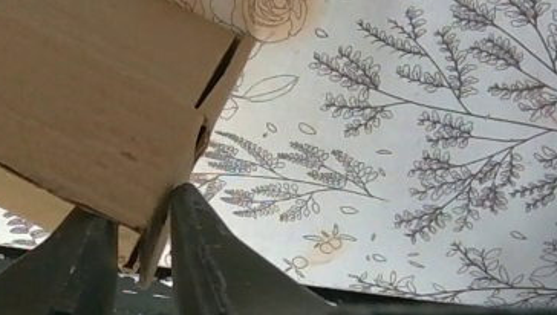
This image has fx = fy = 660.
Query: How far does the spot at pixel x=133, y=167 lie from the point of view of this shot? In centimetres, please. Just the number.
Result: 12.7
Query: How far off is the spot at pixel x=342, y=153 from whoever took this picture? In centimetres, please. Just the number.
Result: 26.0
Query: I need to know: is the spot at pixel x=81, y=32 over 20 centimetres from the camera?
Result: No
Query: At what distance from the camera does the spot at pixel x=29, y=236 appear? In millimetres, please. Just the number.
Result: 284
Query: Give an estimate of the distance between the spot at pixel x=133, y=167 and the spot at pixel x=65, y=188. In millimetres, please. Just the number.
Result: 16
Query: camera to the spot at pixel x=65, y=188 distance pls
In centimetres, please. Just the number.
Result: 11.5
